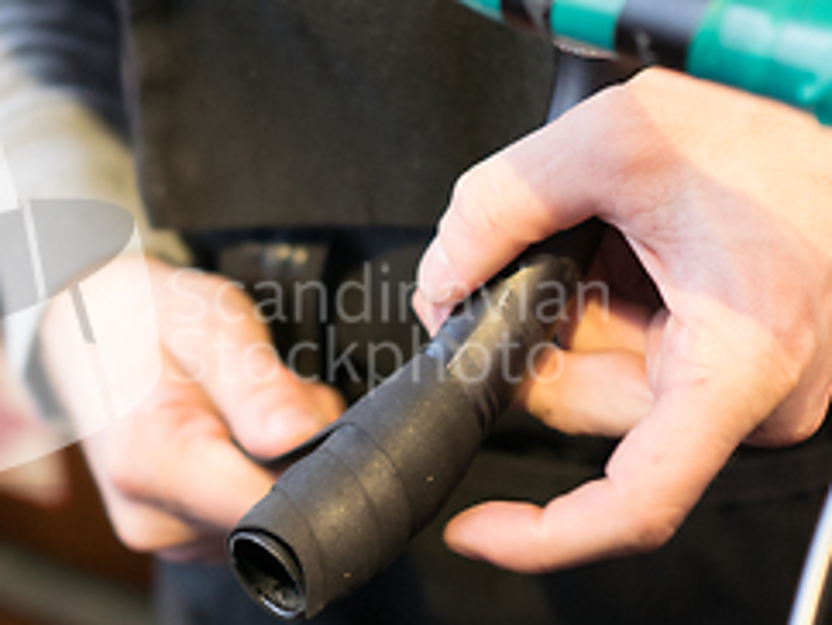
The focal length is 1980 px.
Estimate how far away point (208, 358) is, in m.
0.71
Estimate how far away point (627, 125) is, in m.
0.52
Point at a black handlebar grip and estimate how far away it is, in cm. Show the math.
Position in the image: (403, 441)
Edges: (259, 602), (599, 224)
Apparent size = sqrt((599 - 259)**2 + (602 - 224)**2) = 508 px
Physical size ~ 13.5 cm
Distance from the camera = focal length * physical size / apparent size = 1980 * 13.5 / 508 = 52.6 cm
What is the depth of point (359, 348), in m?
0.69
